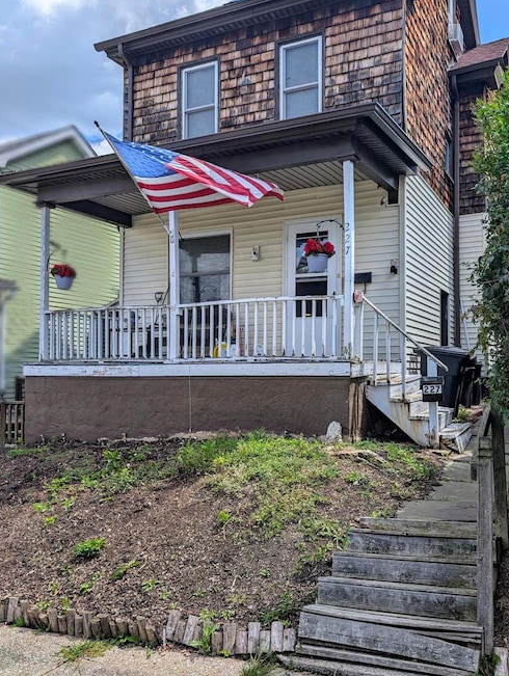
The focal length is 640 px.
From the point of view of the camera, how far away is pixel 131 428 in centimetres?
853

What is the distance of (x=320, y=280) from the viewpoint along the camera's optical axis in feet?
31.9

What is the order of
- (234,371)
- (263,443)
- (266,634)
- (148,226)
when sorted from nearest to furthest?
(266,634)
(263,443)
(234,371)
(148,226)

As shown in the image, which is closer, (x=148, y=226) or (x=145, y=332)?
(x=145, y=332)

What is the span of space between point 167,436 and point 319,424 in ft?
6.86

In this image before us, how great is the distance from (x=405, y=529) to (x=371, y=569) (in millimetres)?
437

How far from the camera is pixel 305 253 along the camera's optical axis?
831 cm

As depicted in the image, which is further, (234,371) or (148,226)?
(148,226)

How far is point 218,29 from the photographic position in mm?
11205

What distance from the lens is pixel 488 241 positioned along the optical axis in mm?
3903

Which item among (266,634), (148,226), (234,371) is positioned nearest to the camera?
(266,634)

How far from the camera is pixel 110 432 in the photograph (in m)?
8.69

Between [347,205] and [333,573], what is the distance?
4.72 meters

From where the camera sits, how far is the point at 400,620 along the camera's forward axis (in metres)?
3.57

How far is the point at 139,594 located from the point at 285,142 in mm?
5736

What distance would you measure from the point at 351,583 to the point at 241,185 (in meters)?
4.89

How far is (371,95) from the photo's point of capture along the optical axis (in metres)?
9.82

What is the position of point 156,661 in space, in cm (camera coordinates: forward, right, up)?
(366, -57, -187)

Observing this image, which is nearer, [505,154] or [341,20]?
[505,154]

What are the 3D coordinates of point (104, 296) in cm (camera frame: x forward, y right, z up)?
(159, -37, 10)

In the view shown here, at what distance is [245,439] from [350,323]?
1787 mm

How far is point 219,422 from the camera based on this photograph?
25.8 ft

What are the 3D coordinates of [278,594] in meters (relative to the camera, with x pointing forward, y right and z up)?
(4.03, 0.16, -1.64)
